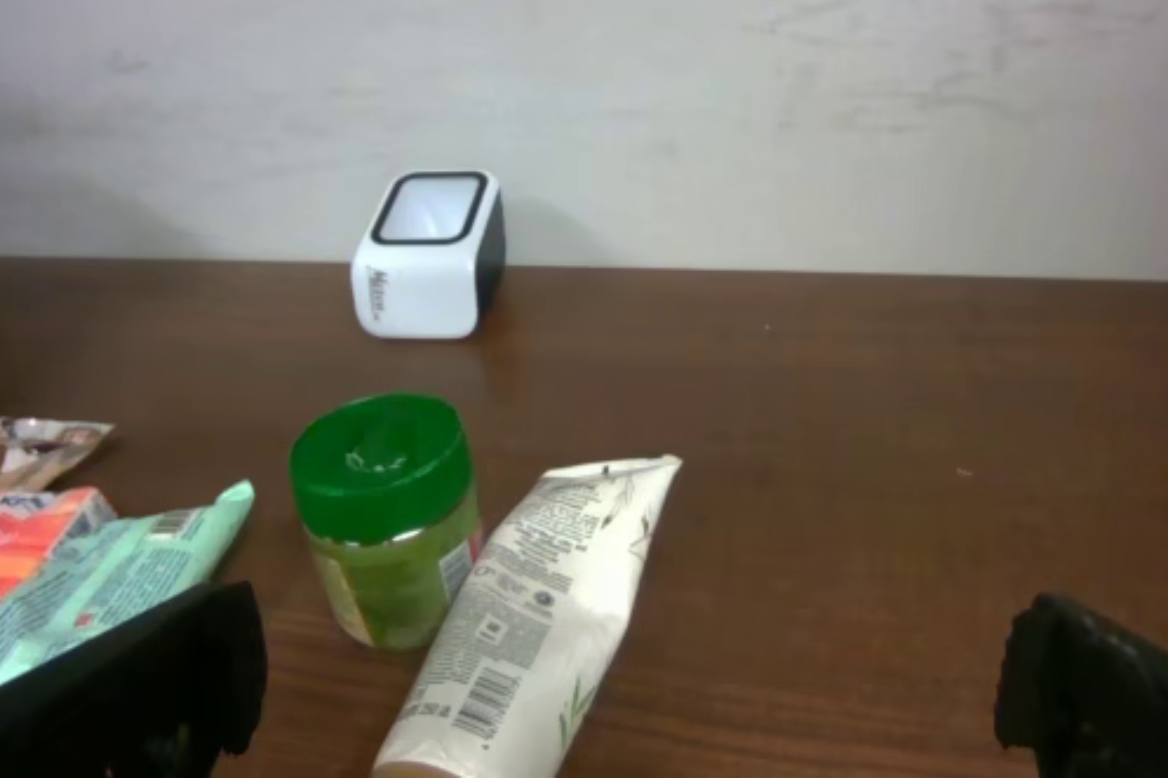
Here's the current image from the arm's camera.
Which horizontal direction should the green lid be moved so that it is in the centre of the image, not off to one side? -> right
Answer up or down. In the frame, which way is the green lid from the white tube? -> up
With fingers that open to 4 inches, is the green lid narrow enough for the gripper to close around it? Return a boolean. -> true
